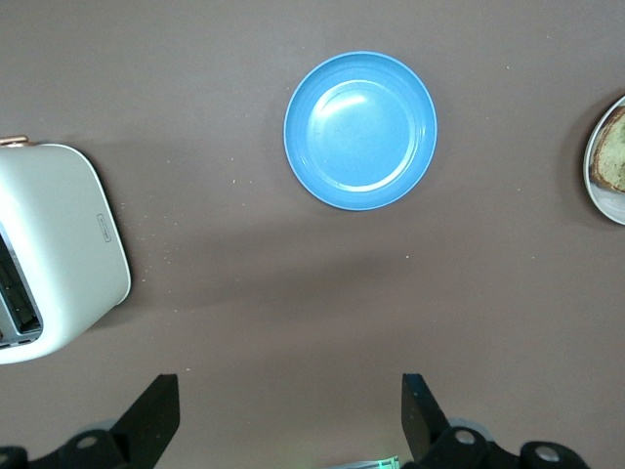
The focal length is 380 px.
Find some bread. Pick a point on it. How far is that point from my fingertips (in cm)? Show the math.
Where the fingertips would meet: at (291, 382), depth ≈ 16.4 cm
Bread: at (608, 156), depth ≈ 49.7 cm
Forward = object depth - fingertip depth = 49.7 - 16.4 = 33.3 cm
Right of the fingertips ≈ 39.9 cm
Down from the fingertips ≈ -17.1 cm
Distance = √(forward² + right² + down²) = √(33.3² + 39.9² + (-17.1)²) = 54.7 cm
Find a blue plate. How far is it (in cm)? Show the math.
Pixel: (361, 117)
Opposite edges: (360, 52), (360, 209)
Size in pixels = 209 - 52 = 157 px
Actual size ≈ 19.8 cm
Distance from the camera = focal length × actual size / size in pixels = 380 × 19.8 / 157 = 47.9 cm
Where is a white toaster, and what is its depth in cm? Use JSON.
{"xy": [63, 264], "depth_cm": 39.6}
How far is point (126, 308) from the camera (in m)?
0.556
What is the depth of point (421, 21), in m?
0.476
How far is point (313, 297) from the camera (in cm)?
56.4
